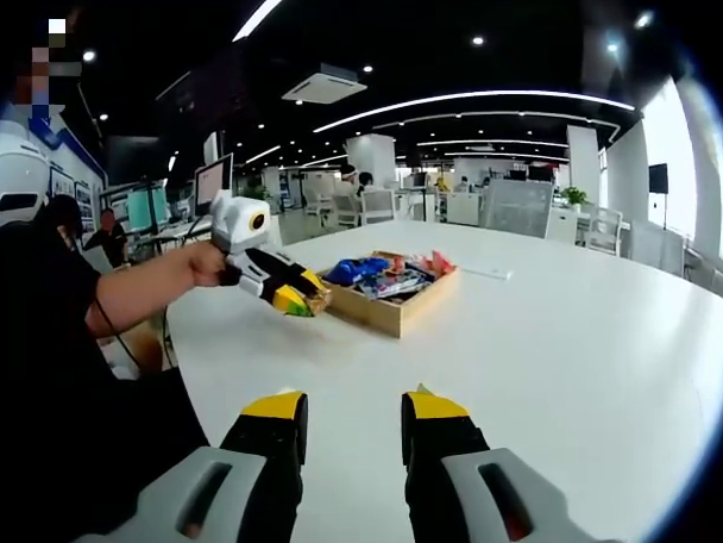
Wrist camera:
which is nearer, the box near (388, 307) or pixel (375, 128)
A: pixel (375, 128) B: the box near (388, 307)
B: the box near (388, 307)
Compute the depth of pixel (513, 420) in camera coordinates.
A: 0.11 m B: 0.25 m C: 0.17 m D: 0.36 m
C: 0.17 m
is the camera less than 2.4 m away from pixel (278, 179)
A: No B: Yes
A: No
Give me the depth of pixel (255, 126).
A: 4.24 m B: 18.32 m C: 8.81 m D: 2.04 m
A: 4.24 m
